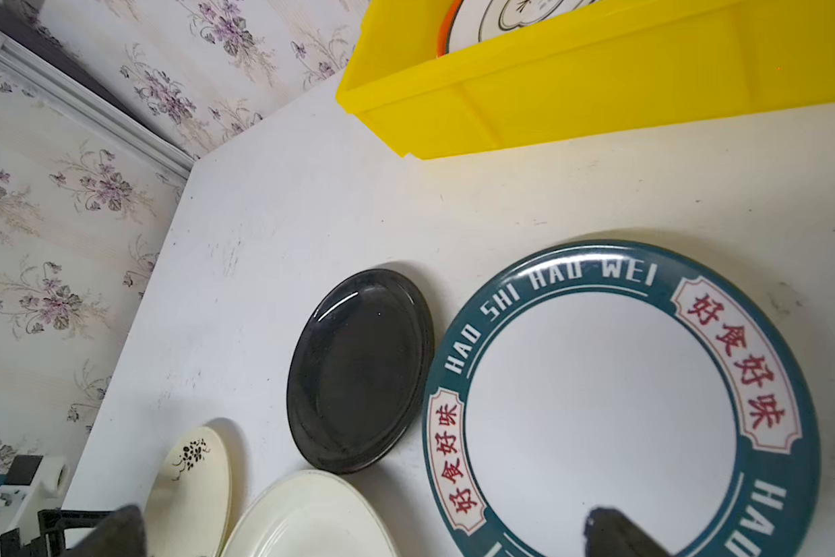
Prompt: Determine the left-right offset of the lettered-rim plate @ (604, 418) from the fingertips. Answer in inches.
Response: right by 4.9 inches

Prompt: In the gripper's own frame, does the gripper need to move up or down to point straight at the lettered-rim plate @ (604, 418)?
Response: down

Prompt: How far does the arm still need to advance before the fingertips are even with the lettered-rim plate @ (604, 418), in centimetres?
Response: approx. 11.1 centimetres

